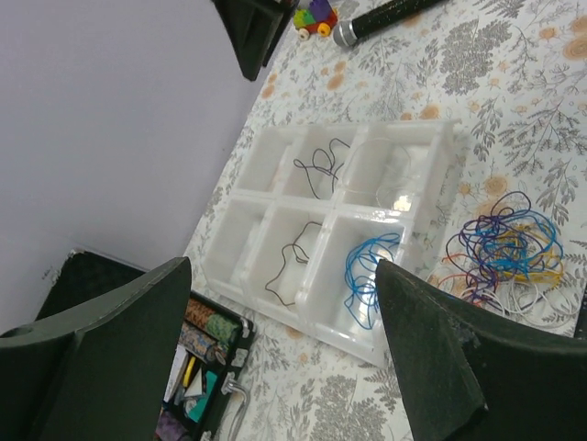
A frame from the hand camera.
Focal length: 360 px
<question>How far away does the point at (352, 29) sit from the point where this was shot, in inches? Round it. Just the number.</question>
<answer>29</answer>
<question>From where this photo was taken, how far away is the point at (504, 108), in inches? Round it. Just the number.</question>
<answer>20</answer>
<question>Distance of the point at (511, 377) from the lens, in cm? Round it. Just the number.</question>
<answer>6</answer>
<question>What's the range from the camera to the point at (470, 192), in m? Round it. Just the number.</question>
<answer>0.49</answer>
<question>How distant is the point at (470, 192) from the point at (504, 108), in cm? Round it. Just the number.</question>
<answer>14</answer>
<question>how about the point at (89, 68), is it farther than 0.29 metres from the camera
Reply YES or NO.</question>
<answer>YES</answer>
